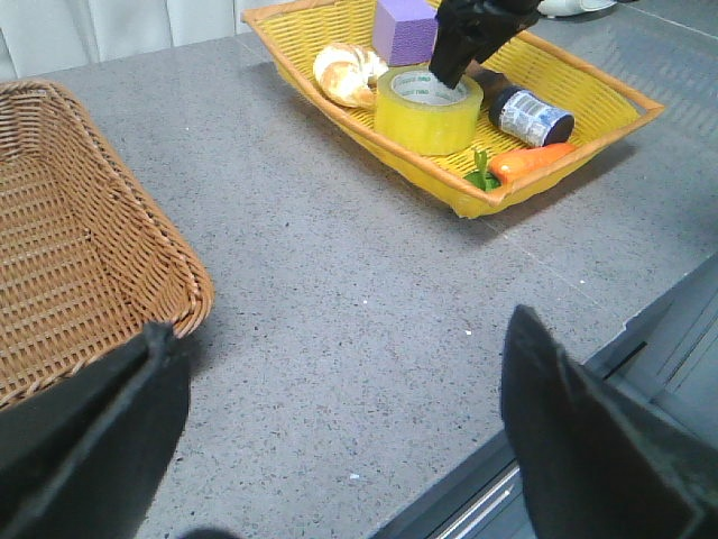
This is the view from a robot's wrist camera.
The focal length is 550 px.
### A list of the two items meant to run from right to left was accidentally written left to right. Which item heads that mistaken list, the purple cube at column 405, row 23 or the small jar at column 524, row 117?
the purple cube

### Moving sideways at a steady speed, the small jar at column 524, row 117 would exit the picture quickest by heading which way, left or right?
right

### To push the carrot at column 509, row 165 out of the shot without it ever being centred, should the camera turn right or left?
left

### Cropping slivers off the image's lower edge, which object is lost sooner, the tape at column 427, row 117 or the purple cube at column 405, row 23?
the tape

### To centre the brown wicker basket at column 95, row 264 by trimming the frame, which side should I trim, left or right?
right

